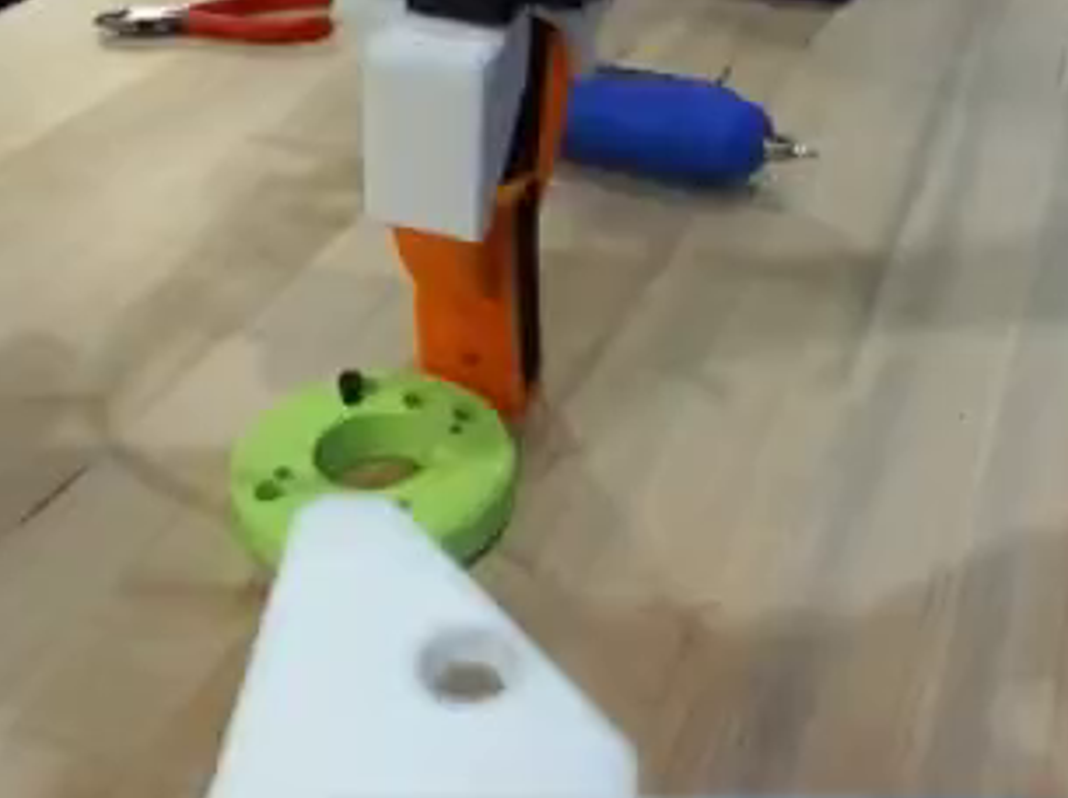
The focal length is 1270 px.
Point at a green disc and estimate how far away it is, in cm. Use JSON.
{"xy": [400, 439], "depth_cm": 41.9}
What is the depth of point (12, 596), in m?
0.377
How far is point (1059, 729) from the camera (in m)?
0.348
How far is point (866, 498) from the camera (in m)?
0.421
